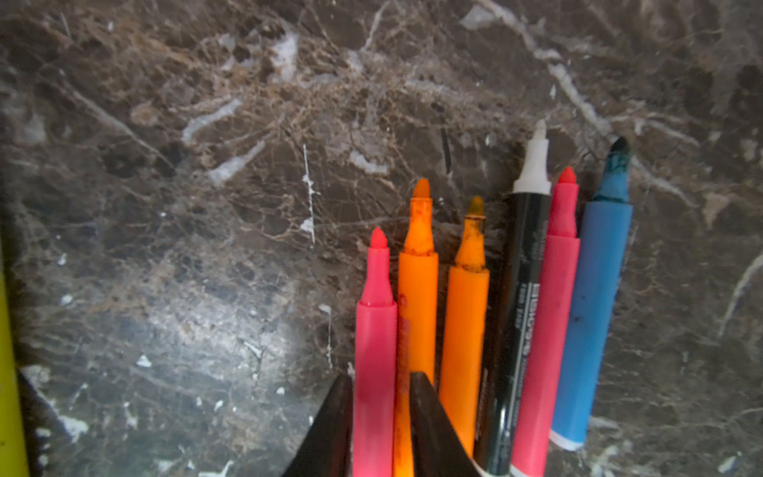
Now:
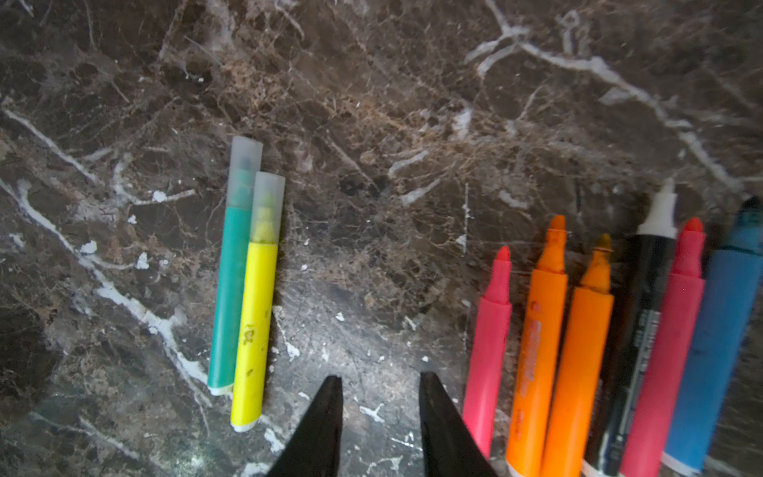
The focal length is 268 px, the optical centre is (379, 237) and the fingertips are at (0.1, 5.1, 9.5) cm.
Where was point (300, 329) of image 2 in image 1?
[81, 392]
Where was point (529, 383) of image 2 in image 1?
[404, 397]
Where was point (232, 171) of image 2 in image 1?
out of view
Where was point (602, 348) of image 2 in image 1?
[482, 338]
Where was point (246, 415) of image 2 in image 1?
out of view
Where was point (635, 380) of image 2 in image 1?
[519, 366]
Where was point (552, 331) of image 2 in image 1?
[426, 328]
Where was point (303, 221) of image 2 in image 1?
[48, 226]
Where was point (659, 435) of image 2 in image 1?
[544, 419]
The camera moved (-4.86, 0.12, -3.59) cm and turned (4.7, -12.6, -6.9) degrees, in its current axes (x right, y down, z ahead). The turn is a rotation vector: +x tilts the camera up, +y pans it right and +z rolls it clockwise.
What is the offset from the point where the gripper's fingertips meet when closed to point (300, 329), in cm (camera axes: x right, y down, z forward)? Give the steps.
In image 1: (81, 392)
Lens distortion: small
With the camera's turn undone = (81, 392) rotated by (-4.7, 12.6, 6.9) degrees = (166, 361)
Parallax in x = 166 - 300 = -134 px
Pixels from centre = 166 - 379 = -213 px
Depth = (focal length * move right - pixels from centre * move ahead) / parallax = (268 * (-4.86) - (-213) * (-3.59)) / (-134) = (-1302.48 - 764.67) / (-134) = -2067.15 / (-134) = 15.4 cm
Right of the camera: about -4.6 cm
Down from the camera: about 4.9 cm
From the fingertips = (right, down, depth) - fingertips = (-4.6, 4.9, 15.4) - (0.1, 5.1, 9.5) = (-4.7, -0.2, 5.9) cm
Is that point where the fingertips would close? no
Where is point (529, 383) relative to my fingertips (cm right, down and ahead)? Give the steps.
In image 1: (404, 397)
Lens distortion: small
With the camera's turn undone = (404, 397) rotated by (-4.7, 12.6, 6.9) degrees = (446, 441)
Parallax in x = 446 - 529 = -83 px
Pixels from centre = 446 - 379 = 67 px
Depth = (focal length * move right - pixels from centre * move ahead) / parallax = (268 * (-4.86) - 67 * (-3.59)) / (-83) = (-1302.48 - (-240.53)) / (-83) = -1061.95 / (-83) = 12.8 cm
Right of the camera: about 7.2 cm
Down from the camera: about 6.6 cm
From the fingertips = (right, down, depth) - fingertips = (7.2, 6.6, 12.8) - (0.1, 5.1, 9.5) = (7.1, 1.5, 3.3) cm
Is that point where the fingertips would close? no
